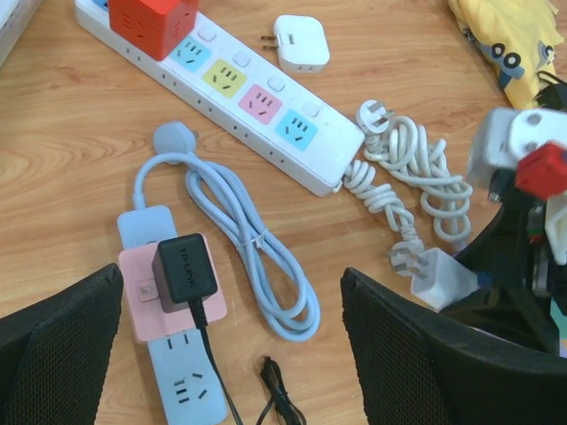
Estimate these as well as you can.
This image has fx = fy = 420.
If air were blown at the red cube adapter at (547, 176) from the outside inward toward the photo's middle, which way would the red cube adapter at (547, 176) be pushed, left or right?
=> left
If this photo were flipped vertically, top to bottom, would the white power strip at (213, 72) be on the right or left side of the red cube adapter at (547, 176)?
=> left
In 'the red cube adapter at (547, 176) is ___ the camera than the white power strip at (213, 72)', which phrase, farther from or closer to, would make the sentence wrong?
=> farther from
